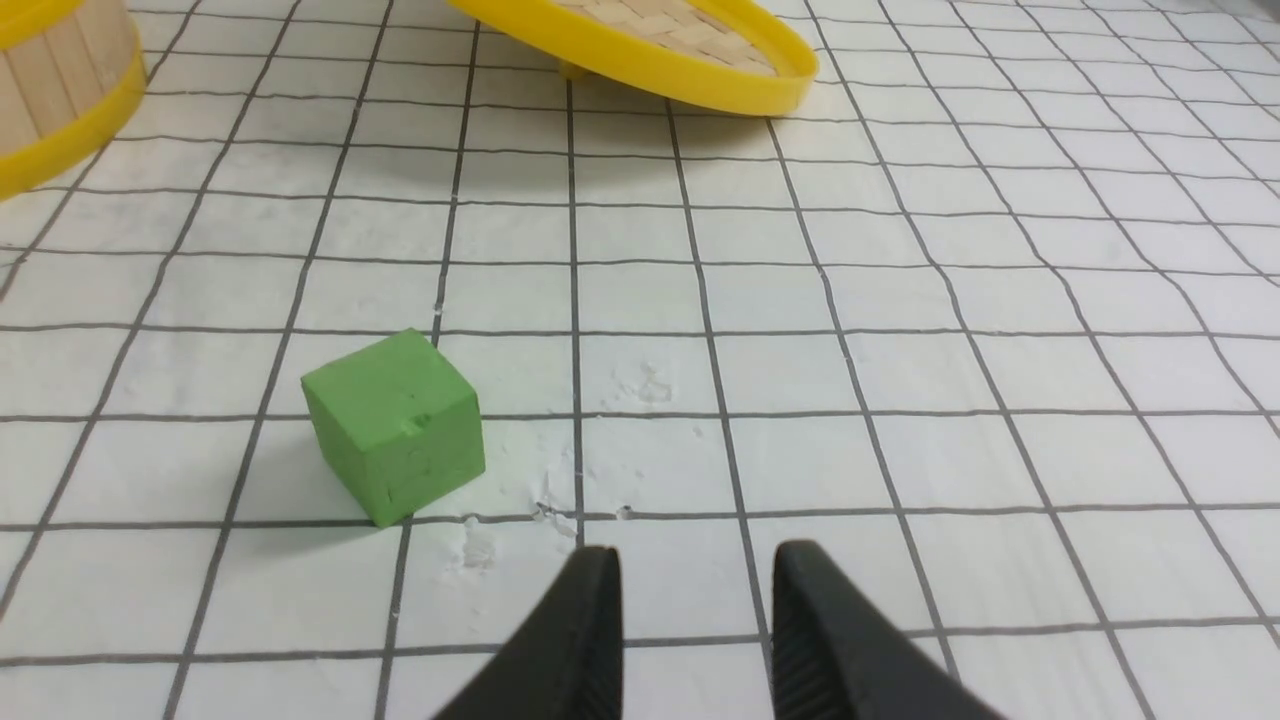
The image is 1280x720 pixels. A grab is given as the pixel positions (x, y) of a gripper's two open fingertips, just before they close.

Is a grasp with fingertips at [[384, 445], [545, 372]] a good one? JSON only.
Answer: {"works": false, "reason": "finger_hits_object"}

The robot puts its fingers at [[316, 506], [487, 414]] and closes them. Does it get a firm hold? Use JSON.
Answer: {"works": true}

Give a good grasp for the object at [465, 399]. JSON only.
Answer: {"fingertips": [[306, 501], [485, 407]]}

